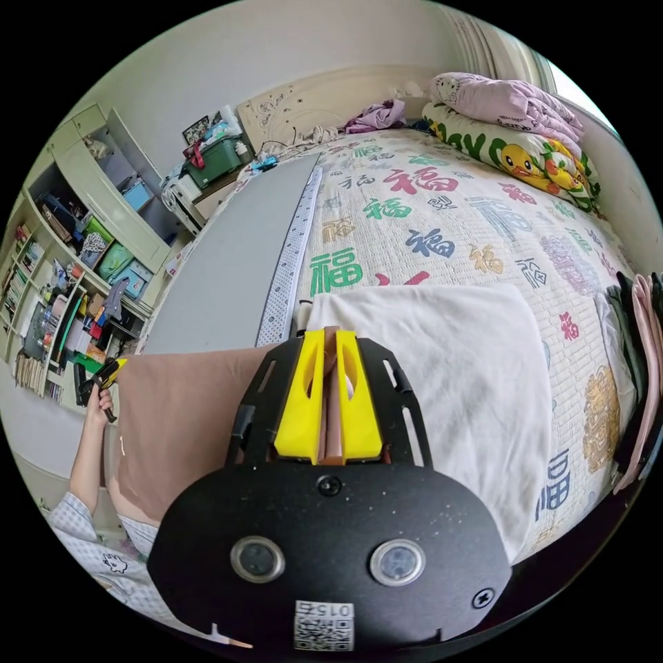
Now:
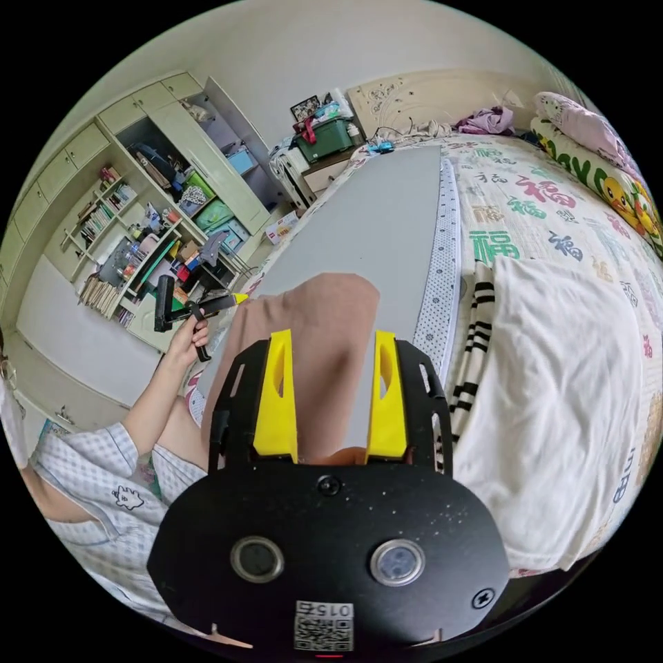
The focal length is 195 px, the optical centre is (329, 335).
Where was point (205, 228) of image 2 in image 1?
[108, 277]
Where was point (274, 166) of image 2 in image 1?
[166, 198]
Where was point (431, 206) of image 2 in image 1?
[281, 233]
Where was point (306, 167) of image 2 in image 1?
[198, 194]
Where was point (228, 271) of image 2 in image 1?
[137, 318]
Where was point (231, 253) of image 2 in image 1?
[138, 298]
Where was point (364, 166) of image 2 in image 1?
[245, 188]
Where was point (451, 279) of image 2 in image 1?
[280, 326]
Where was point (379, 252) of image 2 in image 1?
[222, 307]
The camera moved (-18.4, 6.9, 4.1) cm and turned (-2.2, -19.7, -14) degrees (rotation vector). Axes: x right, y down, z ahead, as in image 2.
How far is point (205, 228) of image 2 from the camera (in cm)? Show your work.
Match in image 1: (108, 277)
Lens distortion: too large to triangulate
Depth ≈ 191.7 cm
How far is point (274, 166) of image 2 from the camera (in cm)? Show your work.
Match in image 1: (166, 198)
Lens distortion: too large to triangulate
Depth ≈ 159.9 cm
